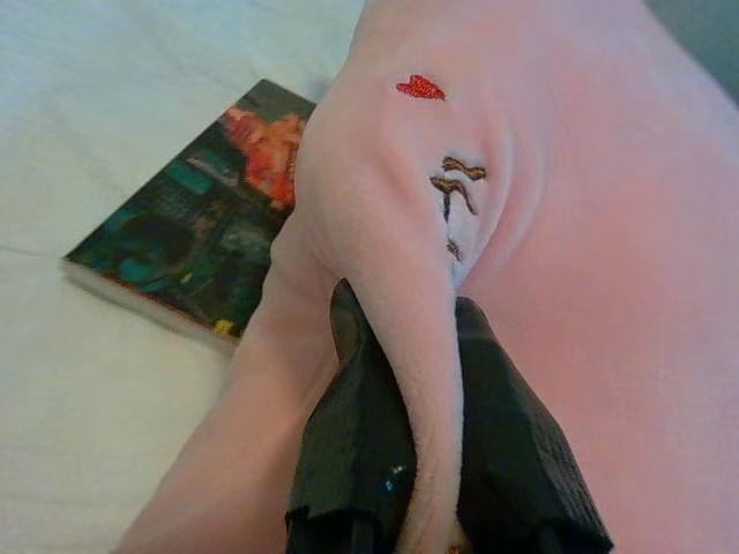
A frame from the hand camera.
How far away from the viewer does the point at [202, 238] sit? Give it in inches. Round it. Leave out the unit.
8
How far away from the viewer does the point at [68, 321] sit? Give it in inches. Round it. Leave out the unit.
6
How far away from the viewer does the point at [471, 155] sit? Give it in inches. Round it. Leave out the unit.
4
